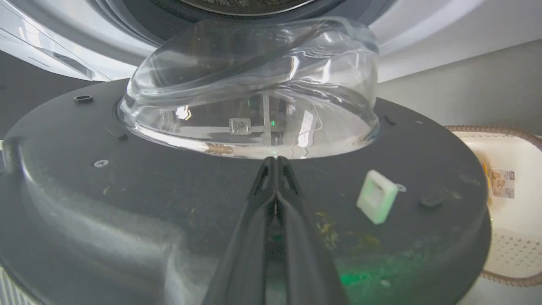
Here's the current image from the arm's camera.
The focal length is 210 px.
### Is it pixel 152,20 or pixel 475,142 that's closer to the camera?
pixel 152,20

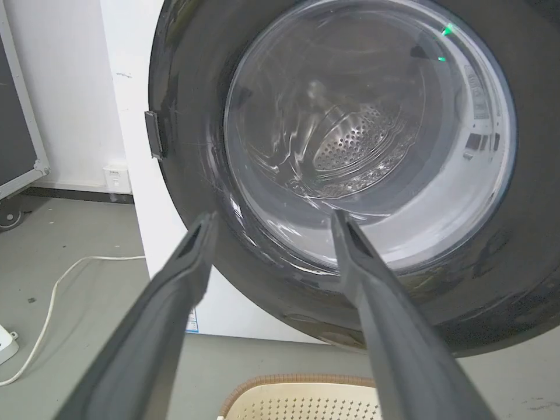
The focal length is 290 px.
### Is it pixel 239,89 or pixel 109,274 that's closer to the camera?
pixel 239,89

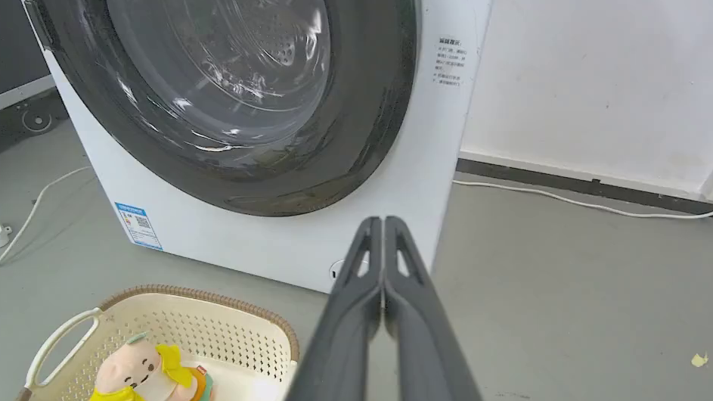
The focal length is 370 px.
### Is it pixel 626,397 or pixel 513,272 that's closer to the camera?
pixel 626,397

